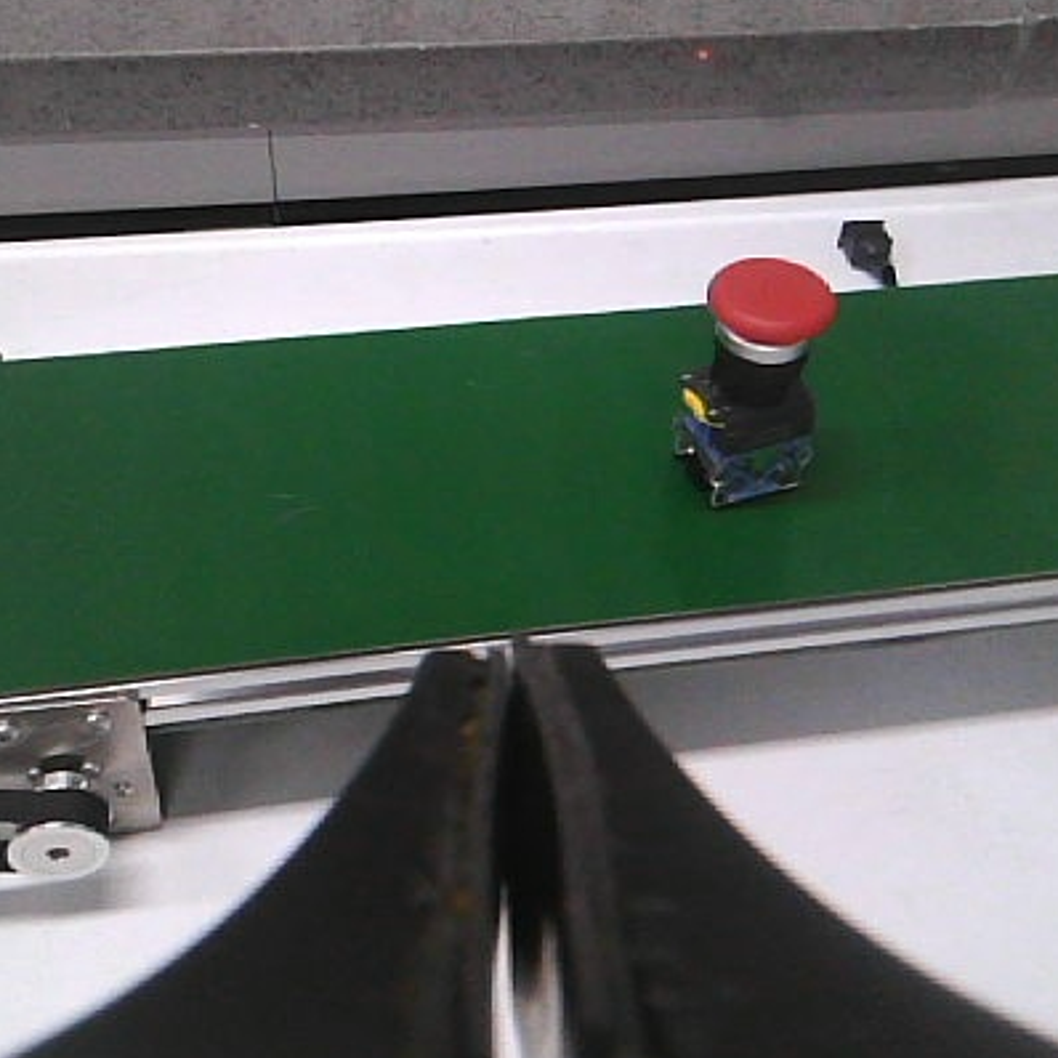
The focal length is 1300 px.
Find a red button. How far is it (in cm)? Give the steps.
Pixel: (769, 299)
Edge pixels: (708, 301), (836, 301)
Span in pixels = 836 − 708 = 128 px
Physical span ≈ 3.7 cm
Depth = focal length × physical span / span in pixels = 1300 × 3.7 / 128 = 37.6 cm
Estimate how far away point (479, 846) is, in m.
0.083
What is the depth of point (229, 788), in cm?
42.1
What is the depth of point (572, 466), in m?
0.435
